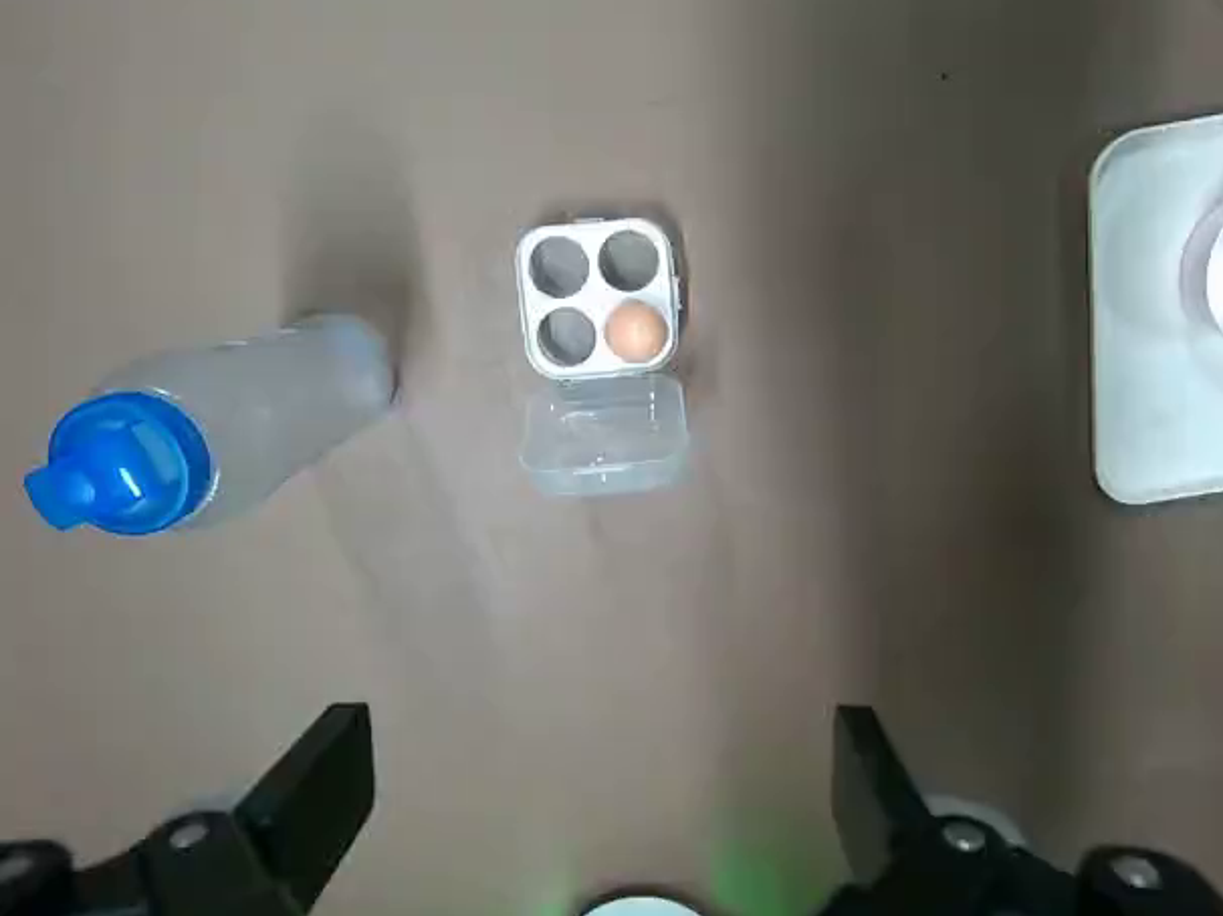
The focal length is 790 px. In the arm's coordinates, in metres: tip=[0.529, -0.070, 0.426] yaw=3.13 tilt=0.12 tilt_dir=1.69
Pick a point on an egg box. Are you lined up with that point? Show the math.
Egg box: at (594, 295)
Where the gripper would land: (637, 401)
Offset right in the picture ≈ -0.029 m
Offset up in the picture ≈ 0.069 m
Picture right, in the arm's axes = (cos(yaw), sin(yaw)) = (cos(3.13), sin(3.13)) = (-1.000, 0.012)
Picture up, in the arm's axes = (-sin(yaw), cos(yaw)) = (-0.012, -1.000)
Move = offset right × picture right + offset up × picture up = -0.029 × (-1.000, 0.012) + 0.069 × (-0.012, -1.000) = (0.028, -0.069) m
Goal = tip + move = (0.529, -0.070) + (0.028, -0.069) = (0.557, -0.139) m
Length of the move = √(0.028² + (-0.069)²) = 0.074 m
Lined up (within 0.02 m)? 0.074 ≥ 0.02, so no
